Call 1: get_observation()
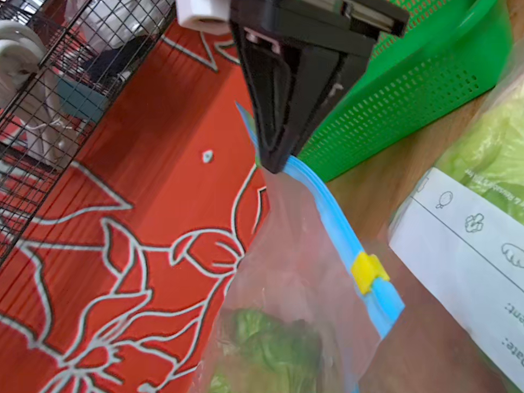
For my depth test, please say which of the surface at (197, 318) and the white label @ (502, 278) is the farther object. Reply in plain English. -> The surface at (197, 318) is more distant.
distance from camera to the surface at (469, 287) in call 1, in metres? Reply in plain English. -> That's 0.151 metres.
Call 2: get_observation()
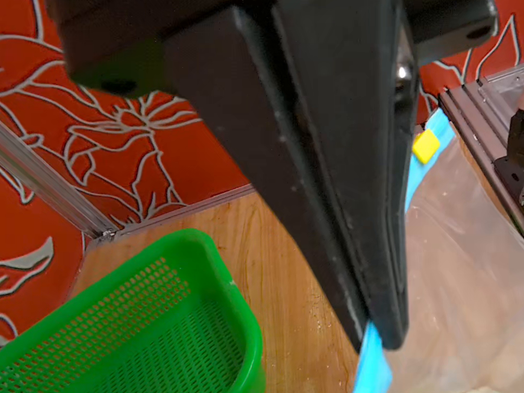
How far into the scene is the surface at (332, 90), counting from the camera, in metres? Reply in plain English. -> Roughly 0.070 metres from the viewpoint.
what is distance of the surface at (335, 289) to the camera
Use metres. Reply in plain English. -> The camera is 0.087 metres from the surface at (335, 289).
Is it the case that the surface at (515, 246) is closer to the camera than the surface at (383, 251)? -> no
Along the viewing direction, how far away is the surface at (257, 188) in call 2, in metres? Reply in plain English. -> Around 0.084 metres.
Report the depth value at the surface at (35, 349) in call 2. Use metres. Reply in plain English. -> The depth is 0.528 metres.
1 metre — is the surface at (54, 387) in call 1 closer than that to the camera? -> yes
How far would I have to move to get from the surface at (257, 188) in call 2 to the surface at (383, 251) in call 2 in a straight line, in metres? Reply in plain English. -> That's roughly 0.031 metres.
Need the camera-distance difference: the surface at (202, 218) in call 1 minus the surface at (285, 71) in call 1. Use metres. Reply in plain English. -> By about 0.431 metres.
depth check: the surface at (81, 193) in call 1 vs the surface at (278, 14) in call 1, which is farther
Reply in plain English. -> My answer is the surface at (81, 193) in call 1.
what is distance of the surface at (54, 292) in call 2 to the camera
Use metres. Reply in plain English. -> About 0.736 metres from the camera.
